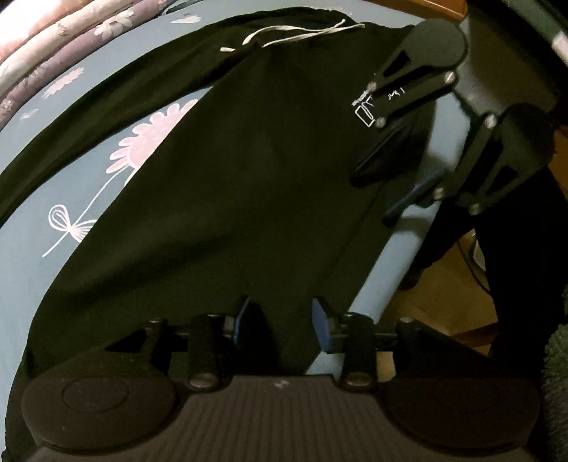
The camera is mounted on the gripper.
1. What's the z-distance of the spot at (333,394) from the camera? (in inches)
2.2 inches
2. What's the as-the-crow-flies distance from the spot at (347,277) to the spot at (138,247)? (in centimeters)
15.8 centimeters
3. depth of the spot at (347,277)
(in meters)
0.180 meters
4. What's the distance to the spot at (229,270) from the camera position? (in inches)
7.2 inches
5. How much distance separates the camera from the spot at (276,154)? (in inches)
9.0 inches
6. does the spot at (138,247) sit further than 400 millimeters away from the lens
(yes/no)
no
